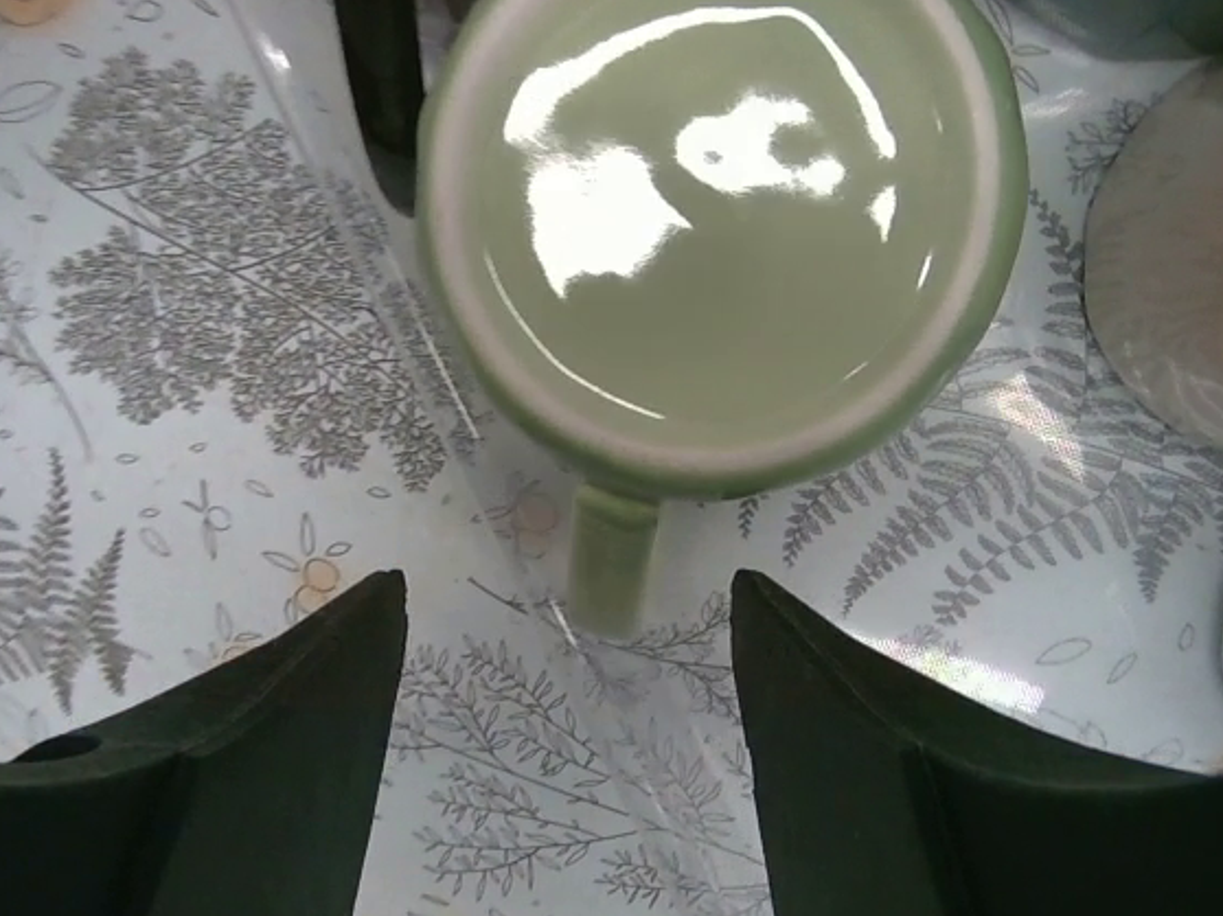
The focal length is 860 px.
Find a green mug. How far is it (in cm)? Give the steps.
Location: (715, 209)
Opposite edges: (462, 341), (1015, 109)
Size in the image = √((1015 - 462)² + (341 - 109)²) = 600 px
Physical size ≈ 7.4 cm
Depth = focal length · physical size / size in the image = 860 · 7.4 / 600 = 10.6 cm
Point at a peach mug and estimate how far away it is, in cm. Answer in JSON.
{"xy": [1184, 277], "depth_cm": 14.5}
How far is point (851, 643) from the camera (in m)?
0.109
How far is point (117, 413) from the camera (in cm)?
22.6
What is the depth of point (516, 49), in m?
0.107
